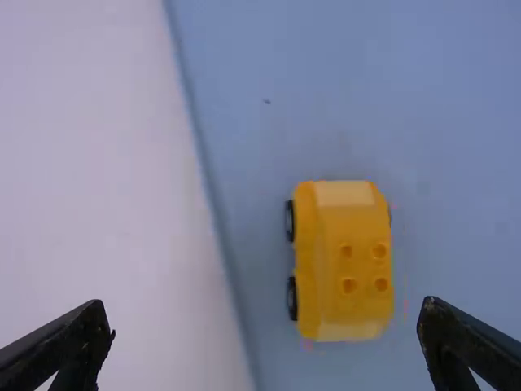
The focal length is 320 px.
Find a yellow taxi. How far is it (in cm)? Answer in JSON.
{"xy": [352, 270], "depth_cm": 16.1}
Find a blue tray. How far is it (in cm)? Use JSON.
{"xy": [456, 122], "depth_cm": 23.4}
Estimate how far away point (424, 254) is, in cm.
22.1
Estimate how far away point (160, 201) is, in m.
0.224
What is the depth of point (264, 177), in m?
0.225
